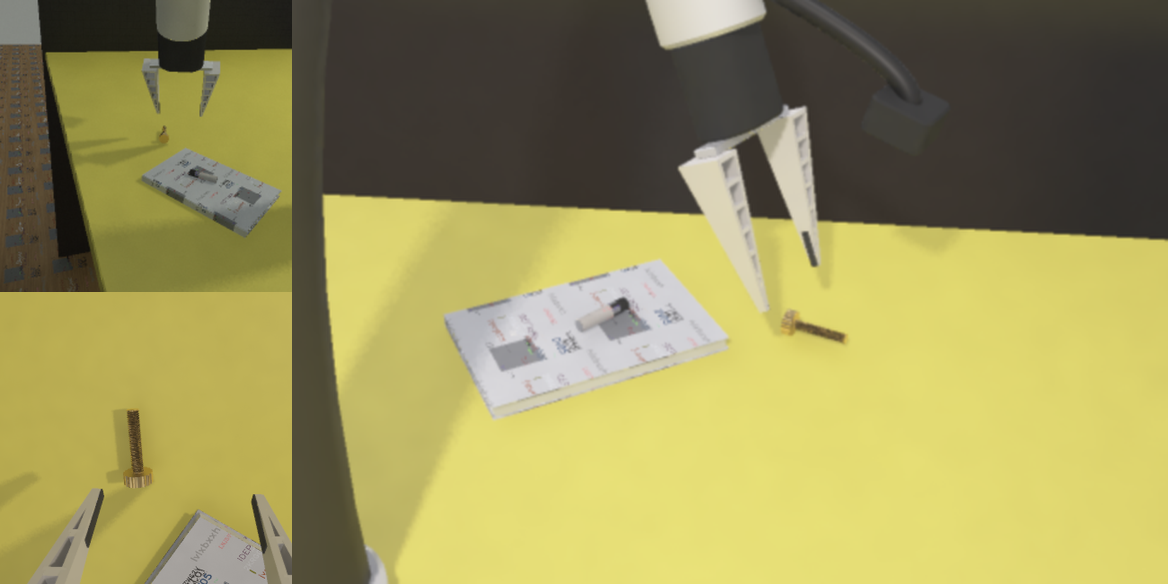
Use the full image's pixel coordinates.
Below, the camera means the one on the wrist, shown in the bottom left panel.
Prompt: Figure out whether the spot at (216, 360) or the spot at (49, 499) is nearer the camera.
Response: the spot at (216, 360)

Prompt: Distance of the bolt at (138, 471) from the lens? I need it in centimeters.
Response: about 18.3 centimeters

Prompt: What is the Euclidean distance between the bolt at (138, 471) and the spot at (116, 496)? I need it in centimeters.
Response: about 3.1 centimeters

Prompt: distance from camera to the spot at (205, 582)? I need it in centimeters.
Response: about 20.4 centimeters

